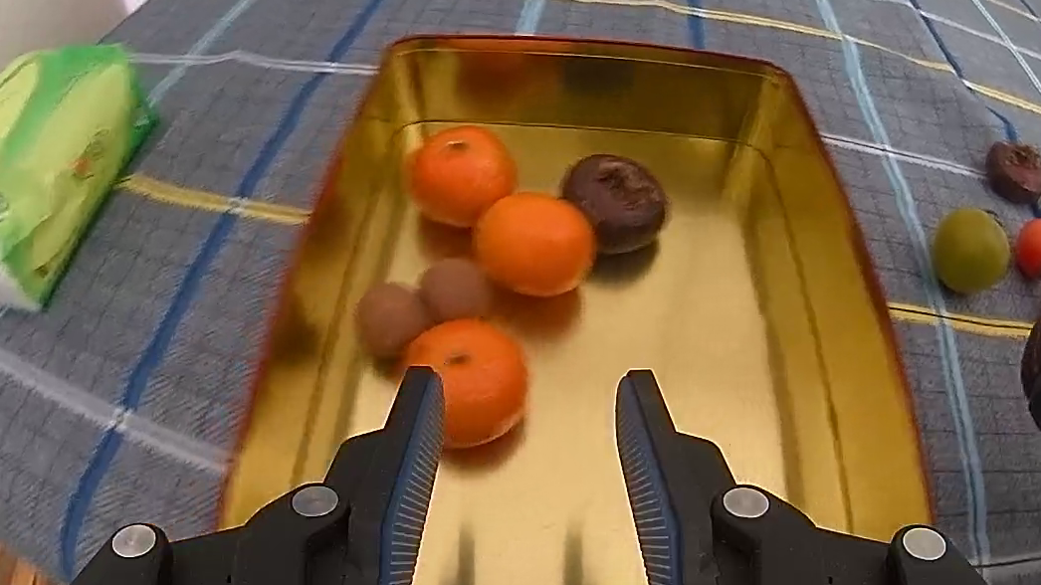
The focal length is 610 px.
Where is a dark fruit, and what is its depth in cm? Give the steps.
Location: (614, 205)
Opposite edges: (588, 156), (647, 247)
Size in the image = √((647 - 588)² + (247 - 156)²) = 108 px
Actual size ≈ 4.2 cm
Depth = focal length · actual size / size in the image = 610 · 4.2 / 108 = 23.7 cm
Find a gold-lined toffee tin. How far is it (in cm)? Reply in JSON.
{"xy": [828, 170], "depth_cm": 20.7}
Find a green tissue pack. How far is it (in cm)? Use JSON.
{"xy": [37, 170], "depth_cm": 20.3}
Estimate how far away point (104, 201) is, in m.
0.25
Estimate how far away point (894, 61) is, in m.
0.34
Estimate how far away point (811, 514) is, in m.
0.17
